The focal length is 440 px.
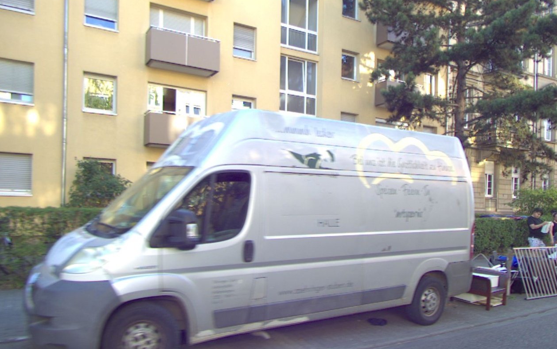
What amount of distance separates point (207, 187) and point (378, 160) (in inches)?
93.4

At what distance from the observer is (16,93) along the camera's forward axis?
553 inches

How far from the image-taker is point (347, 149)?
17.6 feet

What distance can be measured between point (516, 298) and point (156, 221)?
6.91 meters

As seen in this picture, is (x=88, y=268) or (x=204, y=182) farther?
(x=204, y=182)

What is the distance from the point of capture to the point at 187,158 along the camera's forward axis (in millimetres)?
4491

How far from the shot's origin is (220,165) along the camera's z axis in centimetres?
444

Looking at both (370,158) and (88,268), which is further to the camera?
(370,158)

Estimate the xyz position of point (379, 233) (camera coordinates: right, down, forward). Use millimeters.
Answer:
(1313, 734, 5616)

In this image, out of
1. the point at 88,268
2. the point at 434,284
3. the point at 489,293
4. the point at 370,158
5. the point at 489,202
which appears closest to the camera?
the point at 88,268

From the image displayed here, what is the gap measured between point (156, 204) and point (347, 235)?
7.68 feet

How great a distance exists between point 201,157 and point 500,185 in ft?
85.5

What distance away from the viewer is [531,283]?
8.41 metres

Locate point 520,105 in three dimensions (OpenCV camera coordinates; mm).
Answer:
(7246, -1951, 13198)

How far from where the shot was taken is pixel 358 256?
5.33m

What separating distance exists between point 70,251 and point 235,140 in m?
1.89

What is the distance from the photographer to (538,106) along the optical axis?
15535 millimetres

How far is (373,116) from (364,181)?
53.6ft

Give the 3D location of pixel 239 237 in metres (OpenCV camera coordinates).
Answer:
(-0.42, 0.65, 4.58)

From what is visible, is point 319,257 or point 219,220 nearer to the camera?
point 219,220

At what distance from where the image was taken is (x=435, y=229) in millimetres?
6205

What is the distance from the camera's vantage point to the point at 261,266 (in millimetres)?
4644

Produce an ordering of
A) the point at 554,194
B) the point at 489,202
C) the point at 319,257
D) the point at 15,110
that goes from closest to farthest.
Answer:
the point at 319,257 < the point at 15,110 < the point at 554,194 < the point at 489,202
